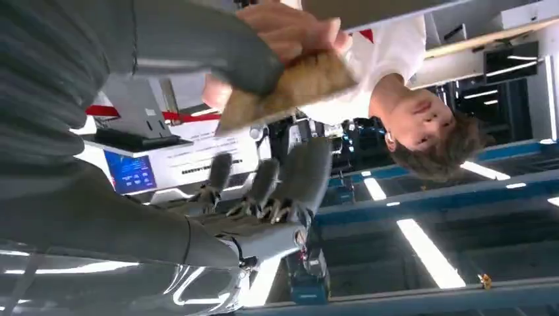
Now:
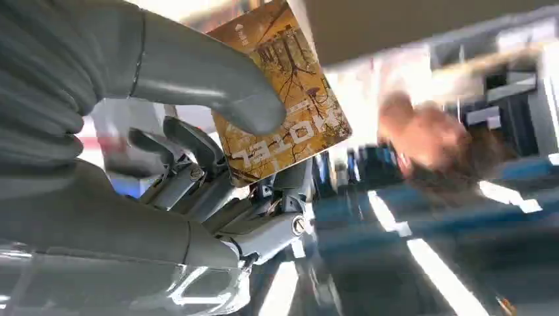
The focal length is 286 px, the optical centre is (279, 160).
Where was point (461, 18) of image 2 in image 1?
out of view
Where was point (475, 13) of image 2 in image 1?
out of view
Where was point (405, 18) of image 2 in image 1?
out of view
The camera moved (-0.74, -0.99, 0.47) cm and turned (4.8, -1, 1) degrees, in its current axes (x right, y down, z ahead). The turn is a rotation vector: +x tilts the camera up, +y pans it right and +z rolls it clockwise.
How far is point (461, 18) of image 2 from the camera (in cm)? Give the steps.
Match in image 1: out of view, so can't triangulate
Depth ≈ 18.7 cm
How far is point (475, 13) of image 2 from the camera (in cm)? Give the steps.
Match in image 1: out of view, so can't triangulate
Depth ≈ 18.5 cm
